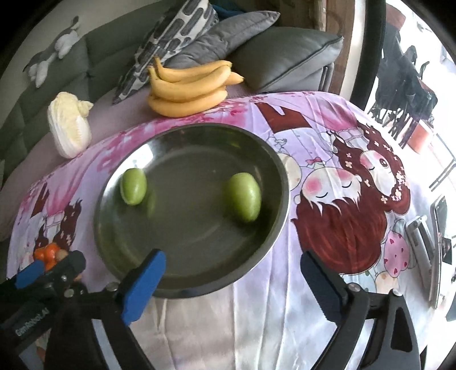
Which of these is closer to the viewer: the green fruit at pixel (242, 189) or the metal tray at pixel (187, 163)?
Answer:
The green fruit
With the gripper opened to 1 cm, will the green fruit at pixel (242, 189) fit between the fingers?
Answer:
No
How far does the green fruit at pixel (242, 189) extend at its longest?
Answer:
5.3 cm
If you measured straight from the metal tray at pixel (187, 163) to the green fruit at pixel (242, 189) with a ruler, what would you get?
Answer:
11.2 cm
